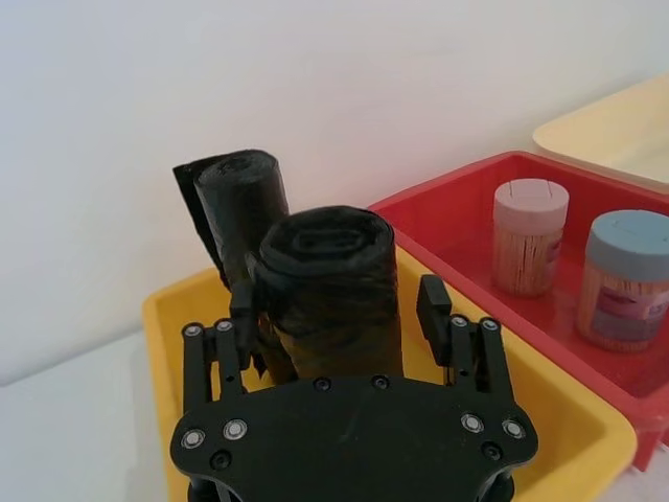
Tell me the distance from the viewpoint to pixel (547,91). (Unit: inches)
18.6 inches
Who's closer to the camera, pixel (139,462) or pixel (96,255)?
pixel (139,462)
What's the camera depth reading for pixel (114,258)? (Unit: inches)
13.5 inches
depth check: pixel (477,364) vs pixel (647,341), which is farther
pixel (647,341)
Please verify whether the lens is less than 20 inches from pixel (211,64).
yes
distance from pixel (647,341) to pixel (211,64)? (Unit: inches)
14.4 inches
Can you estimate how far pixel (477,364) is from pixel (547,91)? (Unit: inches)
17.4 inches
